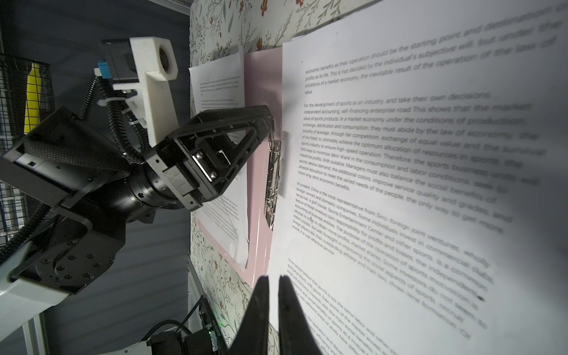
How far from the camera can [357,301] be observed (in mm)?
153

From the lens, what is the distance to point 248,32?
0.28 m

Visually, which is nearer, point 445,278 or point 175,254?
point 445,278

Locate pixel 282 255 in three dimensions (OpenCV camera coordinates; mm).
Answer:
(10, 89, 229)

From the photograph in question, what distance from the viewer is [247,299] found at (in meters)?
0.33

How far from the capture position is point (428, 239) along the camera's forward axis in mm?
114

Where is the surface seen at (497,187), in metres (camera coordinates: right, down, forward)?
(0.103, 0.006, 0.092)

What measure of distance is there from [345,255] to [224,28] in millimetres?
383

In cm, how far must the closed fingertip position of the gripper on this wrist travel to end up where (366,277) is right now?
8.9

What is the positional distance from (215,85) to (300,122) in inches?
8.79

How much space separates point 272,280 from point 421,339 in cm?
16.1

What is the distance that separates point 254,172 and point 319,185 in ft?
0.40

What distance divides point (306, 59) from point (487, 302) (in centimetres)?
19.3

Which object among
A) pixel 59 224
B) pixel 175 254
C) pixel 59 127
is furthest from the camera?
pixel 175 254

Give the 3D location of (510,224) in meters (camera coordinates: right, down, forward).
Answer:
(0.106, 0.021, 0.089)

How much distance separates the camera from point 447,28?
103 millimetres

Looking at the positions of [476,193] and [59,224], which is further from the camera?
[59,224]

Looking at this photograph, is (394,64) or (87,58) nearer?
(394,64)

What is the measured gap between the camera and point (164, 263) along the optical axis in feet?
2.21

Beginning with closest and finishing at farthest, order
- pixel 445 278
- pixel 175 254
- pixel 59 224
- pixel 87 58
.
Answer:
pixel 445 278 → pixel 59 224 → pixel 87 58 → pixel 175 254

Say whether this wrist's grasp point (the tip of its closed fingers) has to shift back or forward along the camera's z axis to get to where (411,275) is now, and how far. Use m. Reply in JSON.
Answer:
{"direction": "forward", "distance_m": 0.028}

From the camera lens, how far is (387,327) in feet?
0.44

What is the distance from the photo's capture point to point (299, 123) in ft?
0.65

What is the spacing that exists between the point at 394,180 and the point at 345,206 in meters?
0.04

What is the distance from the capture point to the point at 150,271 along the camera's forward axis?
2.150 ft

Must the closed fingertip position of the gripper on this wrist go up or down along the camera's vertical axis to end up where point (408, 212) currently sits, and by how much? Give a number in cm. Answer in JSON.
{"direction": "up", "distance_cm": 2.8}

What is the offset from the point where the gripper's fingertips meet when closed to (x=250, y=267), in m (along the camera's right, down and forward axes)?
(-0.034, 0.085, 0.210)
